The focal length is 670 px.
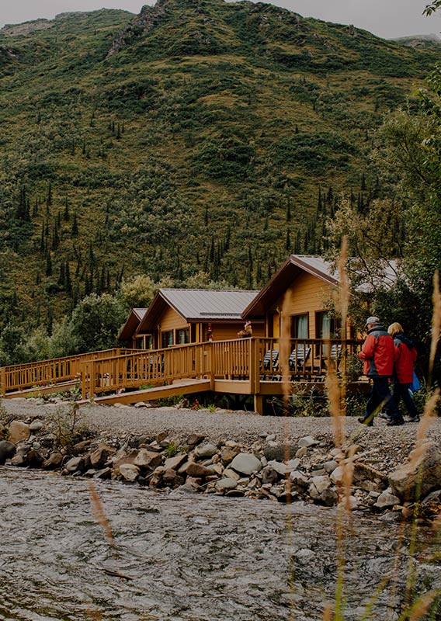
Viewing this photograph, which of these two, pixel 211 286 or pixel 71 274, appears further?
pixel 71 274

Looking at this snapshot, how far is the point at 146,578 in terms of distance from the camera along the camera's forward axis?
18.4ft

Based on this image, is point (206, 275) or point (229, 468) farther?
point (206, 275)

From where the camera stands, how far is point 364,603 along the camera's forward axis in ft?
16.4

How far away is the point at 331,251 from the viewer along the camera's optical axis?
16891 millimetres

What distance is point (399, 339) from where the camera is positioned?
11109 millimetres

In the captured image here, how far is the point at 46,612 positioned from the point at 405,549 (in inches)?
133

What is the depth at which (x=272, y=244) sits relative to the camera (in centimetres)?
6353

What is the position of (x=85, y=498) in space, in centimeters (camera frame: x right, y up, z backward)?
(-186, -259, -920)

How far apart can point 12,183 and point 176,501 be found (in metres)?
76.6

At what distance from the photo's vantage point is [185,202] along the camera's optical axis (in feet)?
255

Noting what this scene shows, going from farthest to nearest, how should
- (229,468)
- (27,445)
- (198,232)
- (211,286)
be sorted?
(198,232), (211,286), (27,445), (229,468)

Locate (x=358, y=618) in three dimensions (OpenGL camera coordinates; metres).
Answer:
(0.97, -2.17, -4.71)

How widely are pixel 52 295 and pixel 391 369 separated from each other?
158 ft

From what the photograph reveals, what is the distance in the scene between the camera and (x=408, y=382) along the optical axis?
36.0 ft

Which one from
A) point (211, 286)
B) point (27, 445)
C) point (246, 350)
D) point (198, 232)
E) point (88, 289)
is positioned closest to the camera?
point (27, 445)

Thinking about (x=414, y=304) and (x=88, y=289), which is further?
(x=88, y=289)

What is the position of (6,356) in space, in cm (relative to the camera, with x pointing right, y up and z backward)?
(-1185, -256, -3709)

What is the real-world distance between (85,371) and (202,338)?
766 centimetres

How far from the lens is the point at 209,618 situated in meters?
4.70

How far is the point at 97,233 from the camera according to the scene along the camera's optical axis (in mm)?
67625

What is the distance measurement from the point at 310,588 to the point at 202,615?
40.3 inches

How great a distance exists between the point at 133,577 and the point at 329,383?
4569 mm
